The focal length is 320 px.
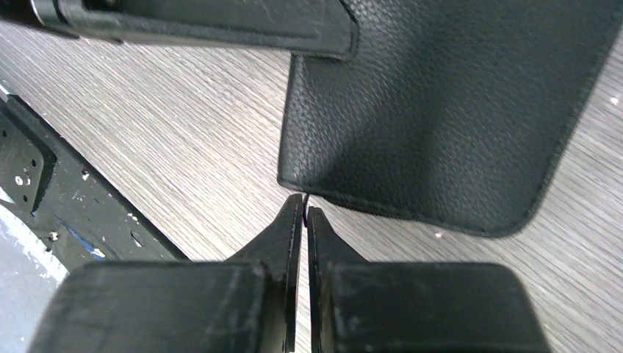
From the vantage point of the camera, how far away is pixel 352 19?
0.113 m

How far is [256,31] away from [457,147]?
83 millimetres

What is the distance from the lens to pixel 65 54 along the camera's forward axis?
0.232 m

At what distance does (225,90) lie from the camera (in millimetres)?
186

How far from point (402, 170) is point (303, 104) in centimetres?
4.8

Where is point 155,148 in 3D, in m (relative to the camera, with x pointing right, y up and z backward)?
(-0.108, 0.020, -0.217)

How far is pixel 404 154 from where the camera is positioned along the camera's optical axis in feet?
0.407

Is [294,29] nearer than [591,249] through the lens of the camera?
Yes

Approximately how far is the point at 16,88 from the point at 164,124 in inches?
6.42

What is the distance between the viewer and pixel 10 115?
0.868 ft

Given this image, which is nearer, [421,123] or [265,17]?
[265,17]

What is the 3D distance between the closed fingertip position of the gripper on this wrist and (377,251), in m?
0.049

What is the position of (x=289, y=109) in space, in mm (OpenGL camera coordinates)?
(-10, 29, -134)

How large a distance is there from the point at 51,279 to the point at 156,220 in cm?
16.2

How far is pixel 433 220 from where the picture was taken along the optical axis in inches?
5.04

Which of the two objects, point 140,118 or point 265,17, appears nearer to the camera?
point 265,17

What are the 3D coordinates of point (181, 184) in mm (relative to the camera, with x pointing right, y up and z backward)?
(-90, -5, -215)

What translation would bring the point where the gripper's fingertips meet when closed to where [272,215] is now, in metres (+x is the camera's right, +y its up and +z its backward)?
(-0.021, -0.006, -0.042)

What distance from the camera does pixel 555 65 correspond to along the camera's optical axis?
0.111 meters

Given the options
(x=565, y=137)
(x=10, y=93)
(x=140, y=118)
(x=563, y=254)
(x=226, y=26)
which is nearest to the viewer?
(x=226, y=26)

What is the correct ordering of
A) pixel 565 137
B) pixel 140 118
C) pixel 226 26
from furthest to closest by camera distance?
1. pixel 140 118
2. pixel 565 137
3. pixel 226 26

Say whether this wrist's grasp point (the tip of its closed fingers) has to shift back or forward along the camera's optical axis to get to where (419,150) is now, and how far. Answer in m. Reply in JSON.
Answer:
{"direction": "back", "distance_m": 0.027}

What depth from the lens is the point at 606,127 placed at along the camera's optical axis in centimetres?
12.4

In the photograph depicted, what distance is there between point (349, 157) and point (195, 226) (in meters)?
0.136

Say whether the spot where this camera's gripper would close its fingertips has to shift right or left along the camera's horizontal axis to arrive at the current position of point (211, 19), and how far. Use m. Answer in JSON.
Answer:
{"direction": "left", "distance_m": 0.027}

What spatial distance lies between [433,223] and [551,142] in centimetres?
5.2

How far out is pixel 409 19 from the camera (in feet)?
0.369
